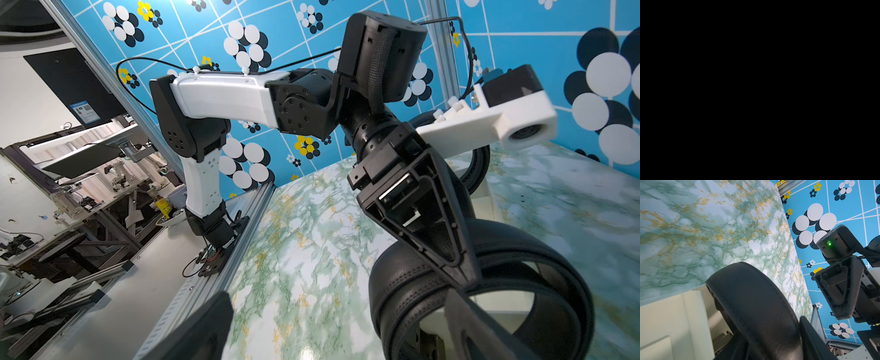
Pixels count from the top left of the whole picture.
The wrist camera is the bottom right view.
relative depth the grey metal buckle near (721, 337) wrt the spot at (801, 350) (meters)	0.120
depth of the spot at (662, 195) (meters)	0.166
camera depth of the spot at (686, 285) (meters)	0.174
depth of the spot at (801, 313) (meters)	0.490
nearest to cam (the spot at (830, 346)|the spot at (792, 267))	spot at (792, 267)
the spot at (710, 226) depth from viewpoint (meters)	0.212
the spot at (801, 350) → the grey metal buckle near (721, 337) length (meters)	0.163
